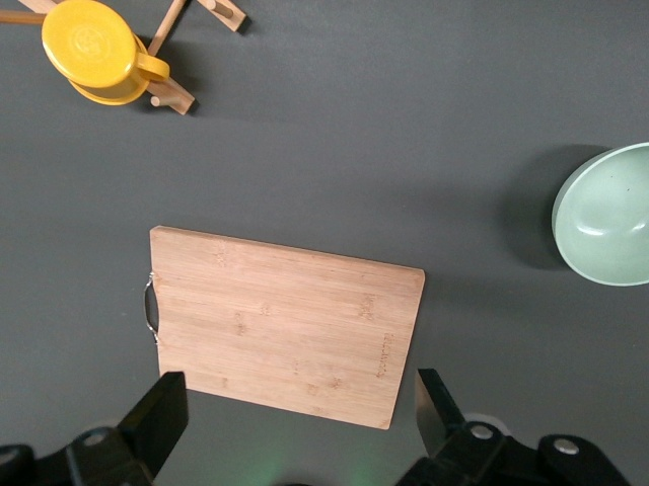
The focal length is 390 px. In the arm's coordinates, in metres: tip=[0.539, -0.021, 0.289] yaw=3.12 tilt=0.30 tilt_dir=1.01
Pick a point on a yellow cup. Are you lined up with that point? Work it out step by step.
Yellow cup: at (93, 48)
Where the gripper would land: (359, 213)
Offset right in the image ≈ -0.208 m
Offset up in the image ≈ 0.162 m
Image right, in the arm's axes = (cos(yaw), sin(yaw)) = (cos(3.12), sin(3.12)) = (-1.000, 0.022)
Image up, in the arm's axes = (-sin(yaw), cos(yaw)) = (-0.022, -1.000)
Move = offset right · image right + offset up · image up = -0.208 · (-1.000, 0.022) + 0.162 · (-0.022, -1.000) = (0.204, -0.167) m
Target = tip + move = (0.539, -0.021) + (0.204, -0.167) = (0.743, -0.188) m
Distance to move = √(0.204² + (-0.167)²) = 0.264 m
Lined up (within 0.02 m)? 0.264 ≥ 0.02, so no
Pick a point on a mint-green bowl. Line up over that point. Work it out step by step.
Mint-green bowl: at (600, 212)
Where the gripper would land: (359, 213)
Offset right in the image ≈ 0.244 m
Offset up in the image ≈ 0.009 m
Image right, in the arm's axes = (cos(yaw), sin(yaw)) = (cos(3.12), sin(3.12)) = (-1.000, 0.022)
Image up, in the arm's axes = (-sin(yaw), cos(yaw)) = (-0.022, -1.000)
Move = offset right · image right + offset up · image up = 0.244 · (-1.000, 0.022) + 0.009 · (-0.022, -1.000) = (-0.244, -0.004) m
Target = tip + move = (0.539, -0.021) + (-0.244, -0.004) = (0.295, -0.025) m
Distance to move = √((-0.244)² + (-0.004)²) = 0.244 m
Lined up to begin with (within 0.02 m)? 0.244 ≥ 0.02, so no
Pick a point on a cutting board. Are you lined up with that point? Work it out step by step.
Cutting board: at (285, 328)
Where the gripper would land: (359, 213)
Offset right in the image ≈ -0.090 m
Offset up in the image ≈ -0.148 m
Image right, in the arm's axes = (cos(yaw), sin(yaw)) = (cos(3.12), sin(3.12)) = (-1.000, 0.022)
Image up, in the arm's axes = (-sin(yaw), cos(yaw)) = (-0.022, -1.000)
Move = offset right · image right + offset up · image up = -0.090 · (-1.000, 0.022) + (-0.148) · (-0.022, -1.000) = (0.093, 0.146) m
Target = tip + move = (0.539, -0.021) + (0.093, 0.146) = (0.632, 0.125) m
Distance to move = √(0.093² + 0.146²) = 0.173 m
Lined up (within 0.02 m)? 0.173 ≥ 0.02, so no
